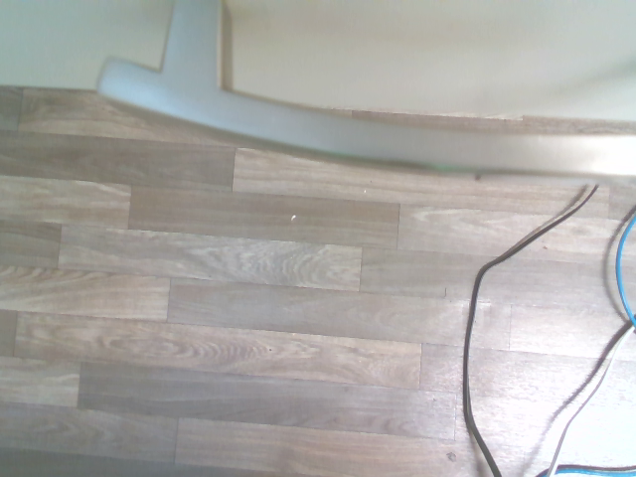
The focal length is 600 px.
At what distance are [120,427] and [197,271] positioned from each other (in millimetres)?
253

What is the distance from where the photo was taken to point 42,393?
2.938 feet

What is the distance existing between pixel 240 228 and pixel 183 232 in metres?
0.09

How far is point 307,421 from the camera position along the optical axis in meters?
0.88

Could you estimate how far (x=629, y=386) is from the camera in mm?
861

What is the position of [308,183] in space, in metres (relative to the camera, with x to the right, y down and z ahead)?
(-0.014, -0.085, 0.887)

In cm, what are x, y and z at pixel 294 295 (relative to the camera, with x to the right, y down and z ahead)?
(-3.4, 8.1, 88.2)

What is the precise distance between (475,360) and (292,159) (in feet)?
1.29

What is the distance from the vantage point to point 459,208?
0.88 meters

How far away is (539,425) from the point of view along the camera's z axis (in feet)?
2.83

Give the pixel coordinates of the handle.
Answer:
[379,134]

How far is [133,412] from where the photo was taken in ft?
2.91

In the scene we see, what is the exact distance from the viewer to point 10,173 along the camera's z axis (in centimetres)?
90.8

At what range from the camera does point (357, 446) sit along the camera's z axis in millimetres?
873

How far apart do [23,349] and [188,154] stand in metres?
0.38

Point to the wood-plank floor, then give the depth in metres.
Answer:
[248, 327], 0.883 metres
